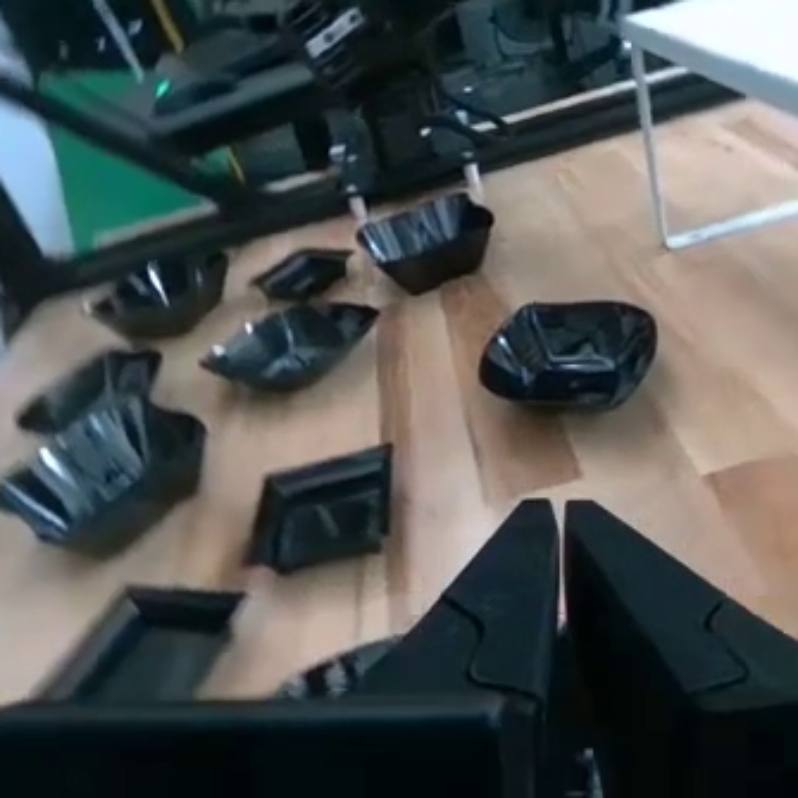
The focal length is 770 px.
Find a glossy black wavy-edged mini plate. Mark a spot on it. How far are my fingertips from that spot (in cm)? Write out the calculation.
Where the fingertips would meet: pixel (567, 528), depth ≈ 10.9 cm
Glossy black wavy-edged mini plate: pixel (291, 346), depth ≈ 47.4 cm
Forward = object depth − fingertip depth = 47.4 − 10.9 = 36.5 cm
Right of the fingertips ≈ -13.4 cm
Down from the fingertips ≈ -4.9 cm
Straight-line distance = √(forward² + right² + down²) = √(36.5² + (-13.4)² + (-4.9)²) = 39.2 cm
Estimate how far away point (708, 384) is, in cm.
36.4
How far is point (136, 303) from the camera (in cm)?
58.0
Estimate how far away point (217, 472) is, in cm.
40.4
